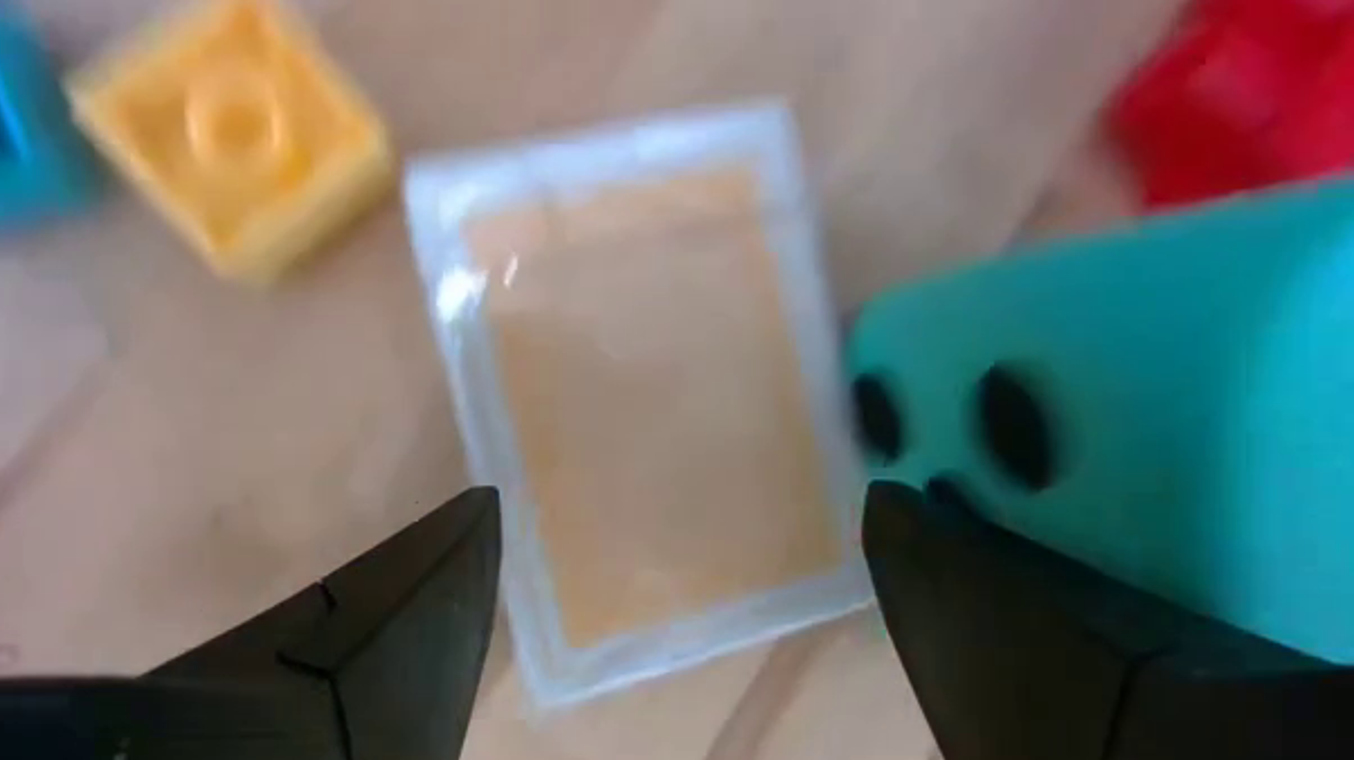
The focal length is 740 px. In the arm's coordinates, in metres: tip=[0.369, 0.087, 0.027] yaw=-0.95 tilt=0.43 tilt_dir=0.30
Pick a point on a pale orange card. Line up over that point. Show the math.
Pale orange card: at (646, 405)
Going straight down, the gripper lands at: (661, 508)
Gap right in the picture ≈ -0.003 m
Gap up in the picture ≈ 0.020 m
Picture right, in the arm's axes = (cos(yaw), sin(yaw)) = (cos(-0.95), sin(-0.95)) = (0.582, -0.813)
Picture up, in the arm's axes = (-sin(yaw), cos(yaw)) = (0.813, 0.582)
Move = gap right · picture right + gap up · picture up = -0.003 · (0.582, -0.813) + 0.020 · (0.813, 0.582) = (0.015, 0.014) m
Goal = tip + move = (0.369, 0.087) + (0.015, 0.014) = (0.384, 0.101) m
Length of the move = √(0.015² + 0.014²) = 0.021 m
Lined up already (within 0.02 m)? 0.021 ≥ 0.02, so no
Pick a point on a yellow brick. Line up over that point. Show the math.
Yellow brick: at (230, 124)
Going straight down, the gripper lands at: (661, 508)
Gap right in the picture ≈ -0.070 m
Gap up in the picture ≈ 0.060 m
Picture right, in the arm's axes = (cos(yaw), sin(yaw)) = (cos(-0.95), sin(-0.95)) = (0.582, -0.813)
Picture up, in the arm's axes = (-sin(yaw), cos(yaw)) = (0.813, 0.582)
Move = gap right · picture right + gap up · picture up = -0.070 · (0.582, -0.813) + 0.060 · (0.813, 0.582) = (0.008, 0.092) m
Goal = tip + move = (0.369, 0.087) + (0.008, 0.092) = (0.377, 0.179) m
Length of the move = √(0.008² + 0.092²) = 0.092 m
Lined up already (within 0.02 m)? 0.092 ≥ 0.02, so no
